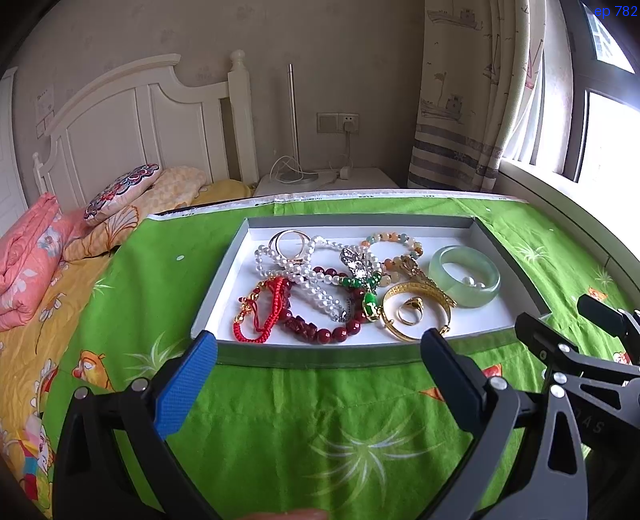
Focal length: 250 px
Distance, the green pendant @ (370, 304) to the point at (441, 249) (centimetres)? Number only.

10.6

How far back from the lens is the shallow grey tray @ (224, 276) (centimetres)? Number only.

20.8

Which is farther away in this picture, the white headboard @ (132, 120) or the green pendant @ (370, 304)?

white headboard

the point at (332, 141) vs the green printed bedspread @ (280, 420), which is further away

point at (332, 141)

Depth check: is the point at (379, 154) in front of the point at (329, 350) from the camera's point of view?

No

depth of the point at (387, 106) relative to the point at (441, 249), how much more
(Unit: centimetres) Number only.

62.2

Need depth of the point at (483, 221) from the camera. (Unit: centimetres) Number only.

32.4

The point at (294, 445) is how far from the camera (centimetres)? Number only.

11.6

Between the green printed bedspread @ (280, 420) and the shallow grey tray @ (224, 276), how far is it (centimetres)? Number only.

13.1

